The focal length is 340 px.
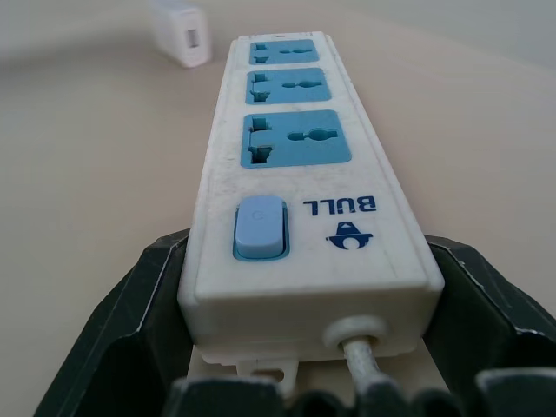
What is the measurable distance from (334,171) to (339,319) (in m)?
0.04

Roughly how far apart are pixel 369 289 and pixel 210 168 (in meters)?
0.06

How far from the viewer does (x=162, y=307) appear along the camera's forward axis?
63 millimetres

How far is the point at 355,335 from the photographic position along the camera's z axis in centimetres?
7.1

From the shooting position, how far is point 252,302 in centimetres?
6.8

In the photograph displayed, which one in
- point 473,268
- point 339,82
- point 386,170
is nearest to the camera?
point 473,268

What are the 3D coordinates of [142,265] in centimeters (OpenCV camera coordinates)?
(-2.7, 1.2, 7.0)

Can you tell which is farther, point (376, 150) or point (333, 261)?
point (376, 150)

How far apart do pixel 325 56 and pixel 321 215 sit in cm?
11.2

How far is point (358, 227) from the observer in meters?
0.08

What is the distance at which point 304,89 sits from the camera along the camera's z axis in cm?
13.6

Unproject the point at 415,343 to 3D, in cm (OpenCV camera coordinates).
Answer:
(3.2, 3.1, 7.8)

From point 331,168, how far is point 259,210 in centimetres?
2.7

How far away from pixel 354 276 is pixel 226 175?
0.04m

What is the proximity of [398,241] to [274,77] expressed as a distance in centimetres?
9.5

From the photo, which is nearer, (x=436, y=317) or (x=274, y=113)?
(x=436, y=317)

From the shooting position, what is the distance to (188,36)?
0.23 meters

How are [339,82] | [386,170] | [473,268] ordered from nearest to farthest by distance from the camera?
1. [473,268]
2. [386,170]
3. [339,82]

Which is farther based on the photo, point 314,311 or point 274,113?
point 274,113

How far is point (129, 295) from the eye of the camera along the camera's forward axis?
2.47 inches

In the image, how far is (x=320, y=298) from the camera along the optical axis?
0.07 meters

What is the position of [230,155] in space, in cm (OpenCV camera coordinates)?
(-1.3, -1.6, 10.2)

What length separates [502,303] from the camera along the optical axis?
61mm
